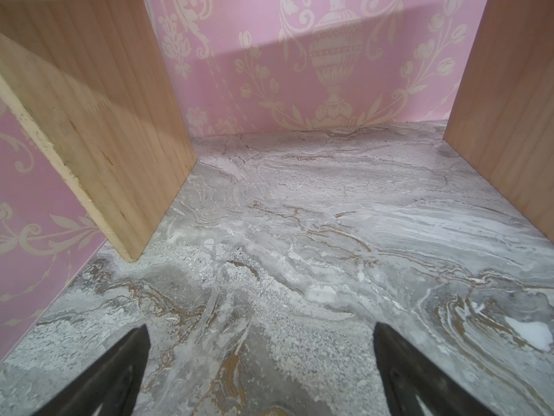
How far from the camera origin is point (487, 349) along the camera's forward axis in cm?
15.6

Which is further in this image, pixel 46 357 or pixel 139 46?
pixel 139 46

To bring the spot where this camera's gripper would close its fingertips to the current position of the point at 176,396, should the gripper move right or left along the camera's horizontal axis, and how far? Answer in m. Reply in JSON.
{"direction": "left", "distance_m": 0.059}

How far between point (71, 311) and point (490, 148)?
1.428 ft

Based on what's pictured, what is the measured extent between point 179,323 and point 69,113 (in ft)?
0.58

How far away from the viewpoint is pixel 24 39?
137 millimetres

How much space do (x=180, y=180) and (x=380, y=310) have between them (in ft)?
0.94

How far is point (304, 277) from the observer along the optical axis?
0.671ft

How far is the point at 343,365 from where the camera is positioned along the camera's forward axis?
0.15 m

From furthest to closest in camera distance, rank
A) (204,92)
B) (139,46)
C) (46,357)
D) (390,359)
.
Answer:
(204,92) → (139,46) → (46,357) → (390,359)

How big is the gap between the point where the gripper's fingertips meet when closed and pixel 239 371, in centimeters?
8.4

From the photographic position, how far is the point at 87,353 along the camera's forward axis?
174 mm

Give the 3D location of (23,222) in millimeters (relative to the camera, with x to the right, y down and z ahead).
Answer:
(-277, 14, 235)

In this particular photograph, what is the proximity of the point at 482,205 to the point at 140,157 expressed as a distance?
35.2cm

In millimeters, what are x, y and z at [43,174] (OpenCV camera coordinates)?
(-273, -37, 251)

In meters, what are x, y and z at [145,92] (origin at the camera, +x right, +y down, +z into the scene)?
(-0.153, -0.126, 0.258)

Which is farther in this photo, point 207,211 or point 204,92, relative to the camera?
point 204,92

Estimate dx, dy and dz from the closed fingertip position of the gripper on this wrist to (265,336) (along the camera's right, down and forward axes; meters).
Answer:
(-0.002, 0.038, 0.078)

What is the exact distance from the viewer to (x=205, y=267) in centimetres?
22.3

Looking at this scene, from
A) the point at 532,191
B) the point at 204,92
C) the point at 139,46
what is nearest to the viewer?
the point at 532,191

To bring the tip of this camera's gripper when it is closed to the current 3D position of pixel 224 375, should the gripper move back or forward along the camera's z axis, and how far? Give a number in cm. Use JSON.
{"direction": "forward", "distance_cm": 6.1}

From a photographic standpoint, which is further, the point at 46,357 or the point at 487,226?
the point at 487,226

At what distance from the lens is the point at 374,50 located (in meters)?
0.37

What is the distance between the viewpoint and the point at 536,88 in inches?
7.92

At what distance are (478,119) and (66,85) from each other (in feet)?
1.28

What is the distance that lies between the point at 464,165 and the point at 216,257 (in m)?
0.30

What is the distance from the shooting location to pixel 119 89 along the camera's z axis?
0.711 ft
